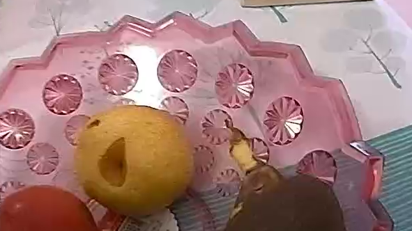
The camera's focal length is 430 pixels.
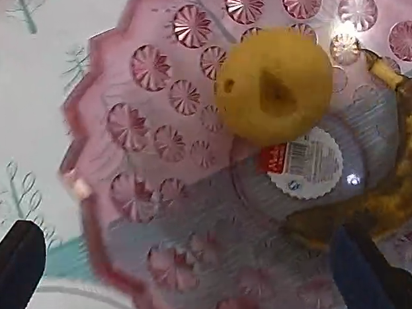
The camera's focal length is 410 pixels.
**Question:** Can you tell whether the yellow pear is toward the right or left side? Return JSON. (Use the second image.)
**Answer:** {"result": "right"}

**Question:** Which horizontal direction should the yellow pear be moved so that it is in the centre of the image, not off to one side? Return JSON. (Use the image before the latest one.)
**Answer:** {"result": "right"}

